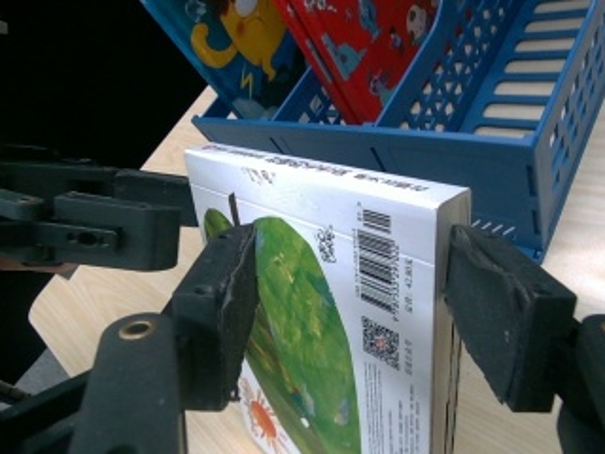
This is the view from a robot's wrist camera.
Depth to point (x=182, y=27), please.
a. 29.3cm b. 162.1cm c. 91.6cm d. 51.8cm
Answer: a
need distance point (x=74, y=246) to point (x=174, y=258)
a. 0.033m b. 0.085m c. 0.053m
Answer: a
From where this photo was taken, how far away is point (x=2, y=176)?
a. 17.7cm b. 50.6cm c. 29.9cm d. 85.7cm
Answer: a
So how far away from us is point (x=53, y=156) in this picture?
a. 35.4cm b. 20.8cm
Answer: b
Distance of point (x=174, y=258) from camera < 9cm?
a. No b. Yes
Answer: a
